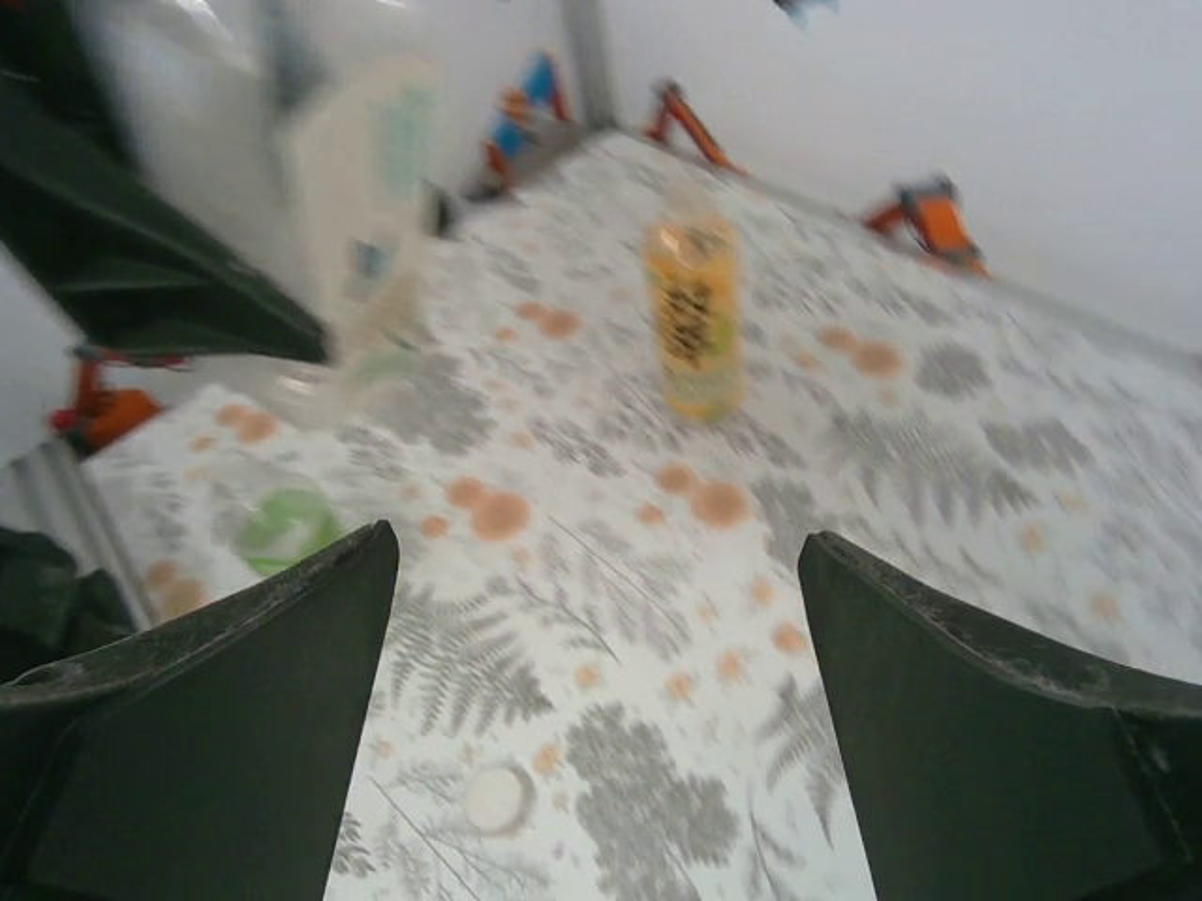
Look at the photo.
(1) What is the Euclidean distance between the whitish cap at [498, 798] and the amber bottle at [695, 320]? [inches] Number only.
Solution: 13.3
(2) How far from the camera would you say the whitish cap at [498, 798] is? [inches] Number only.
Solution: 17.9
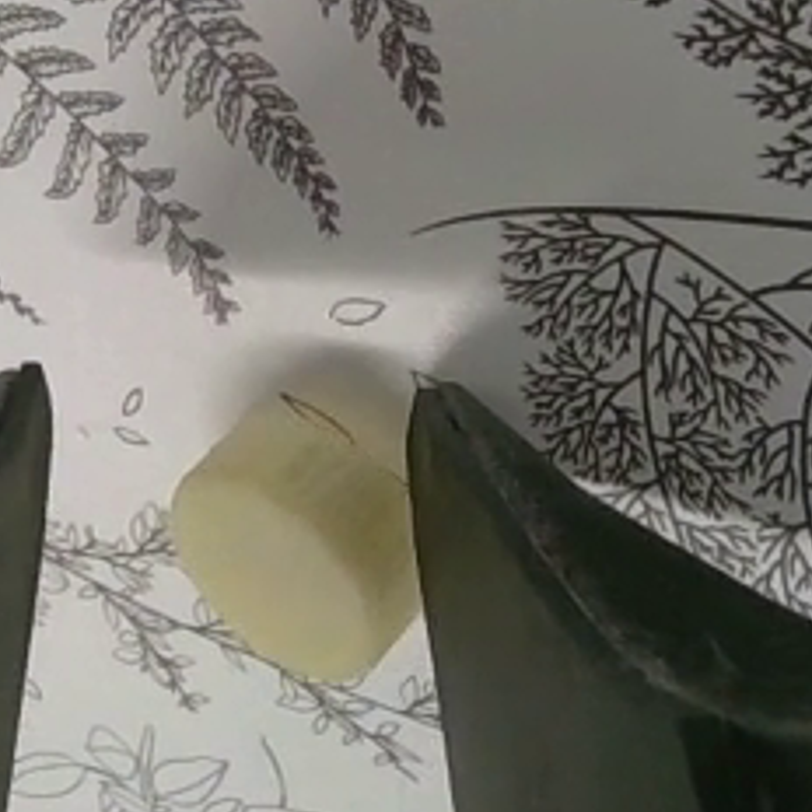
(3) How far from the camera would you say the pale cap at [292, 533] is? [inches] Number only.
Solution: 5.9
